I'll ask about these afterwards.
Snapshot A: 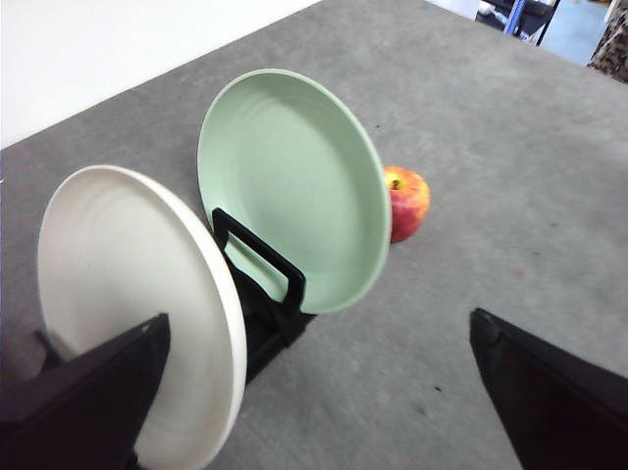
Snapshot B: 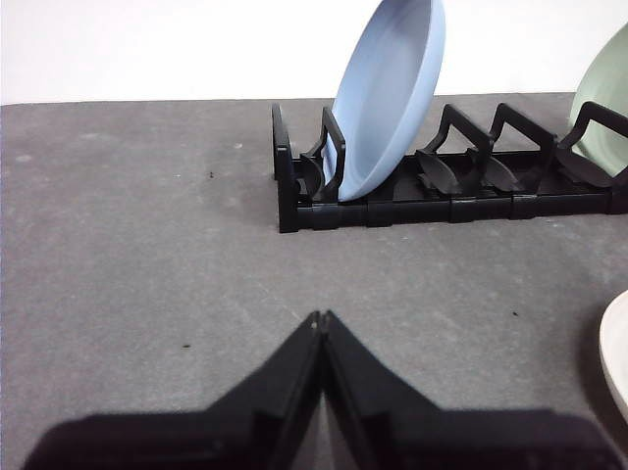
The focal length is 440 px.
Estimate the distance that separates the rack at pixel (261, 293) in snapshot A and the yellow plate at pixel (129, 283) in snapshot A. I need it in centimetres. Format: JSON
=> {"estimate_cm": 11.6}
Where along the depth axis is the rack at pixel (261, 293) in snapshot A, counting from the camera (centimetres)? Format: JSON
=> {"estimate_cm": 39.7}
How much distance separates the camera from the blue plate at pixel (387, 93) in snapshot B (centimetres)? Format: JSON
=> {"estimate_cm": 41.3}
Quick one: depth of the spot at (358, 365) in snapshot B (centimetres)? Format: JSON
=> {"estimate_cm": 9.5}
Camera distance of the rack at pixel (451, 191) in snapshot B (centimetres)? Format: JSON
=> {"estimate_cm": 41.1}
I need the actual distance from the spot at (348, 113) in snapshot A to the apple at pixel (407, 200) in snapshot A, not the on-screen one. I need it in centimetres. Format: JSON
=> {"estimate_cm": 15.3}
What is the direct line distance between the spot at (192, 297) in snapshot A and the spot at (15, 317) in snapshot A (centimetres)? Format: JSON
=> {"estimate_cm": 21.9}
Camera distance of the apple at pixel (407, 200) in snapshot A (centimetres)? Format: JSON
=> {"estimate_cm": 43.6}
